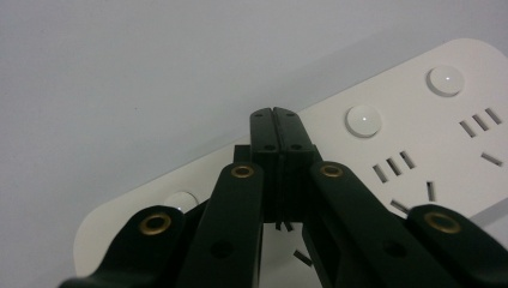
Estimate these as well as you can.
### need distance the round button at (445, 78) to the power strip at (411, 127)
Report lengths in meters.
0.029 m

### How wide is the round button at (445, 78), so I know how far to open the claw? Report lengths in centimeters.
1.6 cm

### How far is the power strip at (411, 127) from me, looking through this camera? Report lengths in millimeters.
109 mm

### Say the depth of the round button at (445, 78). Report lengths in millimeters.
114 mm

